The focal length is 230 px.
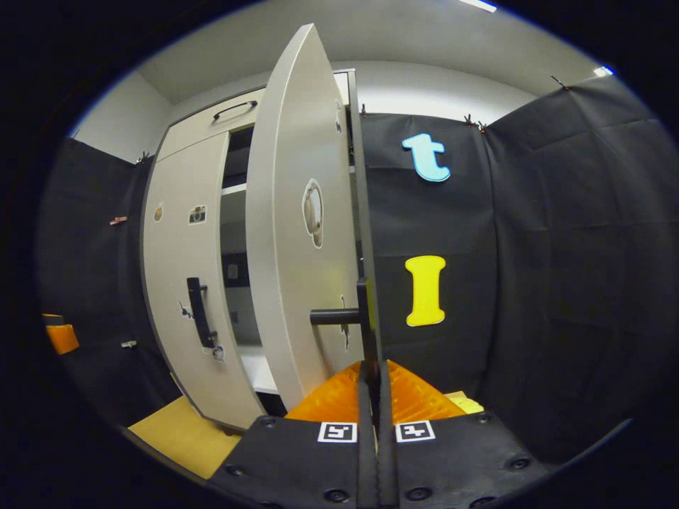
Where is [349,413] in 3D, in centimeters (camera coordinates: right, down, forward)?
(0.1, 7.6, 7.4)

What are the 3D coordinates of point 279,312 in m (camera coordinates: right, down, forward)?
(-0.031, 0.033, 0.108)

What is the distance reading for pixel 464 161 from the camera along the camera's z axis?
0.883m

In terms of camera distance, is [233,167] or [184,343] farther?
[233,167]

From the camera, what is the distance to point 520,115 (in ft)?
1.926

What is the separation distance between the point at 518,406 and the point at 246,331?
4.040ft

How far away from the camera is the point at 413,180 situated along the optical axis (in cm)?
87.7

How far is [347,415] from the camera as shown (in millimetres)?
73

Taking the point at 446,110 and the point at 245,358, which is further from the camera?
the point at 446,110

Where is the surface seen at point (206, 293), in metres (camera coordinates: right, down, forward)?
(-0.253, 0.080, 0.369)

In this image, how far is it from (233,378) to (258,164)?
0.464m

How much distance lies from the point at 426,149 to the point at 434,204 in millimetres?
306

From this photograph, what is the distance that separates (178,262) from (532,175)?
1196 mm

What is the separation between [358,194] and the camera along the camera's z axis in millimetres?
339

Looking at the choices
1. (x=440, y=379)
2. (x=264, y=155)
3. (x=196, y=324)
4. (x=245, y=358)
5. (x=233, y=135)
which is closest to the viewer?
(x=264, y=155)

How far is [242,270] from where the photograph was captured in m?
0.698

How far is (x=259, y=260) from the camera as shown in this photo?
10.8cm

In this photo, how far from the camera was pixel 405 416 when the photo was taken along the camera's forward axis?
0.066 meters

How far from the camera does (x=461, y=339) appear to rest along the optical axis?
84.8 centimetres

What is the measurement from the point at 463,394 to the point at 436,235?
747mm

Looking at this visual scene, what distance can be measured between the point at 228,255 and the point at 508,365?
4.159 feet

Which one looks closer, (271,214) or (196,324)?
(271,214)

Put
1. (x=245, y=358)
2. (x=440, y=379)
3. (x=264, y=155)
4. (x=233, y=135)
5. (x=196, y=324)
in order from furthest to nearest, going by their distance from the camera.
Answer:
1. (x=440, y=379)
2. (x=245, y=358)
3. (x=233, y=135)
4. (x=196, y=324)
5. (x=264, y=155)
